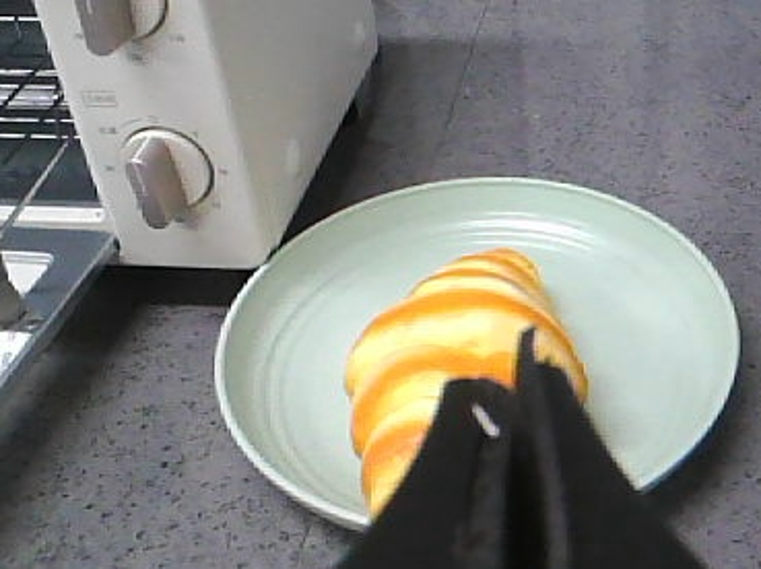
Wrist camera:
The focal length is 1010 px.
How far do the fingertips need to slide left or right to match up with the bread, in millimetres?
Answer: left 15 millimeters
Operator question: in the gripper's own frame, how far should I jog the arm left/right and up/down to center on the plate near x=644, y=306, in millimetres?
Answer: right 59 millimeters, down 126 millimeters
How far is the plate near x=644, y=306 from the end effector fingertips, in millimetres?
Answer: 307 millimeters
